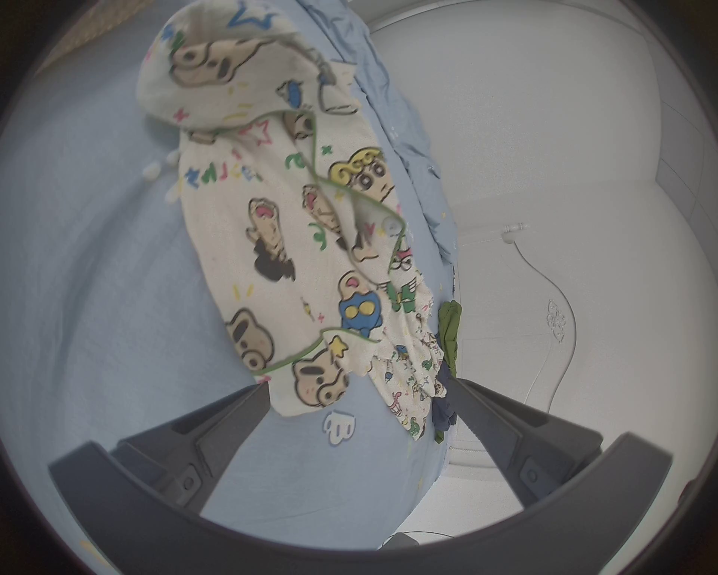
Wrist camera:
If I drew a straight line from the spot at [259, 431] to the spot at [267, 264], how long would it be (centimetres)? No need to be exact.
11

Estimate the camera's range to the spot at [402, 262]. Use centimetres. No need to be exact.
18

I'd like the distance from the camera to the spot at [441, 250]. Use centimetres. No need to be exact.
79

